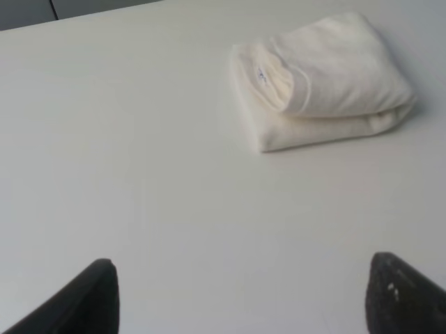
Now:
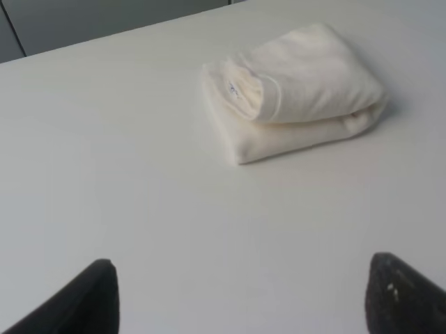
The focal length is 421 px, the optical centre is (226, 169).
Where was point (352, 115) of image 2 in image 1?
[378, 114]
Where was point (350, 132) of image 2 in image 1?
[374, 130]
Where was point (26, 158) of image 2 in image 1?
[58, 128]
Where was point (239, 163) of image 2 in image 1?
[262, 151]
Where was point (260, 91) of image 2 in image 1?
[290, 84]
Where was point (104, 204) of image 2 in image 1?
[131, 181]
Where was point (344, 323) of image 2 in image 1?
[349, 316]
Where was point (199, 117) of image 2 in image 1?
[226, 101]
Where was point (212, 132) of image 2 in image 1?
[237, 117]
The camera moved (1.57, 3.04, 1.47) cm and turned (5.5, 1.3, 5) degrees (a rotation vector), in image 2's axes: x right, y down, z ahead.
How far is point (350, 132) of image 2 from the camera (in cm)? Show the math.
In image 1: (374, 130)
Lens distortion: small
With the camera's turn undone = (374, 130) rotated by (-5.5, -1.3, -5) degrees = (360, 158)
Shift in y = 158 - 132 = 26 px
Pixels from centre = 158 - 169 = -11 px
Depth = (focal length * move down - pixels from centre * move ahead) / shift = (421 * 3.04 - (-11) * 1.47) / 26 = (1279.84 - (-16.17)) / 26 = 1296.01 / 26 = 49.8 cm
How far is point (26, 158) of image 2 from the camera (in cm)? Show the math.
In image 1: (58, 128)
Lens distortion: small
With the camera's turn undone = (58, 128) rotated by (-5.5, -1.3, -5) degrees = (46, 184)
Shift in y = 184 - 158 = 26 px
Pixels from centre = 184 - 169 = 15 px
Depth = (focal length * move down - pixels from centre * move ahead) / shift = (421 * 3.04 - 15 * 1.47) / 26 = (1279.84 - 22.05) / 26 = 1257.79 / 26 = 48.4 cm
